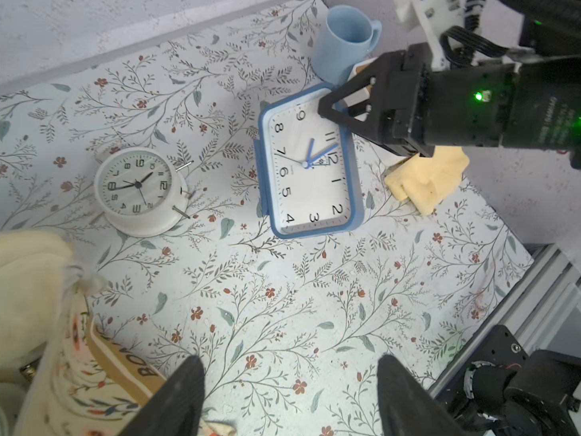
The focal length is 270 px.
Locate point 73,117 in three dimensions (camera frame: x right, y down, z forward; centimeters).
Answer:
(-33.0, -14.4, 41.3)

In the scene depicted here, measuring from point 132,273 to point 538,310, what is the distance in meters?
0.654

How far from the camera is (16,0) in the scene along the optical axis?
365 millimetres

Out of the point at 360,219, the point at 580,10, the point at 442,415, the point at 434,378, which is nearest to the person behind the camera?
the point at 442,415

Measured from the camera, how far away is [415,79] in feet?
0.660

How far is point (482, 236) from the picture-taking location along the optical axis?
18.76 inches

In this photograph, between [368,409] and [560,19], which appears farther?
[368,409]

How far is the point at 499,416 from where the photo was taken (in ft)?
1.149

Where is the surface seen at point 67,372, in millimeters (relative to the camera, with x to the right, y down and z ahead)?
(-151, 98, 183)

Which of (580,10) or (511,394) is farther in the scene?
(511,394)

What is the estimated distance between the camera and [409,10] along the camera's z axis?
220mm

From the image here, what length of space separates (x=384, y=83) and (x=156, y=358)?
383 millimetres

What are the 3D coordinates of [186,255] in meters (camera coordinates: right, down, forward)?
(-0.147, 0.049, 0.380)

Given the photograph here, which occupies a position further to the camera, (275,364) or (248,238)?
(248,238)

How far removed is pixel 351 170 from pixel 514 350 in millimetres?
403

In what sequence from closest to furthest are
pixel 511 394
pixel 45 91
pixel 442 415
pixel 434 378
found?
1. pixel 442 415
2. pixel 511 394
3. pixel 434 378
4. pixel 45 91

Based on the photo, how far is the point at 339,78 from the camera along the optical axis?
515 millimetres

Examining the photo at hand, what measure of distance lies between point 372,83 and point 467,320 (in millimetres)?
387

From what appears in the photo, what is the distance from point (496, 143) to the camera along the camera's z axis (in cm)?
18.9

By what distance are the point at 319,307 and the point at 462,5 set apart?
34.5 cm

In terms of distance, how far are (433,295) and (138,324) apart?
0.431 m

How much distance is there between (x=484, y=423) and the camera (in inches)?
14.35

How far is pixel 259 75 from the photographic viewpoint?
494mm
